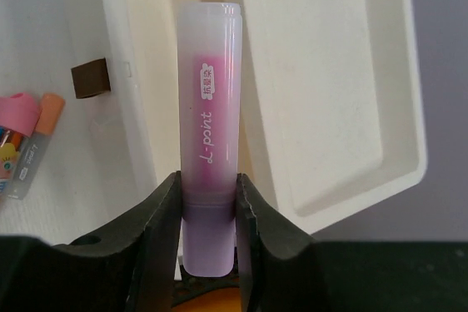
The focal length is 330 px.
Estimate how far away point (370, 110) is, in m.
0.328
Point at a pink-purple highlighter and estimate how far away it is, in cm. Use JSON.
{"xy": [209, 146], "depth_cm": 12.9}
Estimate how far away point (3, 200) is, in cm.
33.8
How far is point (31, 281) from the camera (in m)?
0.035
